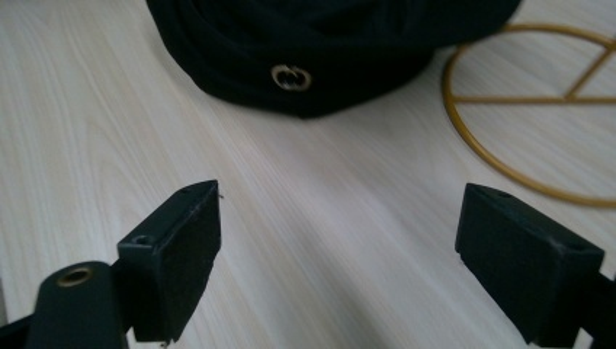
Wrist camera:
<question>Checking: how far is the fabric located at column 336, row 61 from the small round grommet located at column 291, row 77 (centimeters)? Leave out the unit.</question>
<answer>2.9</answer>
<question>In the real world, how wide is the small round grommet located at column 291, row 77 (centimeters)? Leave out the unit.</question>
<answer>1.5</answer>
